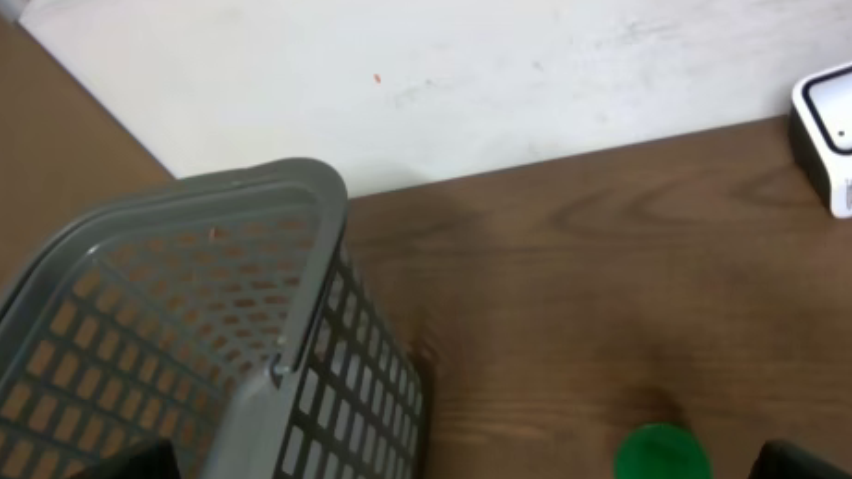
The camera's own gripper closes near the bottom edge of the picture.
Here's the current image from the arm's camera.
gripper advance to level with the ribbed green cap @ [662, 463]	24.0 cm.
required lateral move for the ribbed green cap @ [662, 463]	Right.
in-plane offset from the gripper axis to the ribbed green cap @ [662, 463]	Right: 14.0 cm and down: 23.6 cm.
